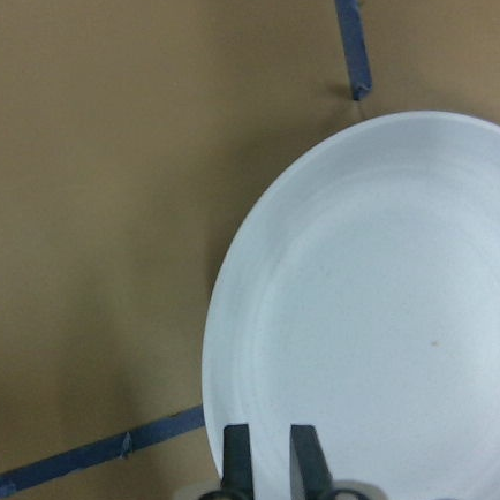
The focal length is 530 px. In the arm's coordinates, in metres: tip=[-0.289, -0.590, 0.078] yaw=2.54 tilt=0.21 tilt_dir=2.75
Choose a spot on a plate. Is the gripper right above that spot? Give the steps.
Plate: at (402, 303)
Going straight down, the gripper lands at: (228, 397)
Error right in the image ≈ 0.082 m
Error up in the image ≈ 0.034 m
Image right, in the arm's axes = (cos(yaw), sin(yaw)) = (cos(2.54), sin(2.54)) = (-0.824, 0.566)
Image up, in the arm's axes = (-sin(yaw), cos(yaw)) = (-0.566, -0.824)
Move = error right * image right + error up * image up = 0.082 * (-0.824, 0.566) + 0.034 * (-0.566, -0.824) = (-0.087, 0.018) m
Target = tip + move = (-0.289, -0.590) + (-0.087, 0.018) = (-0.376, -0.572) m
Length of the move = sqrt((-0.087)^2 + 0.018^2) = 0.089 m
Lined up (within 0.02 m)? 0.089 >= 0.02, so no
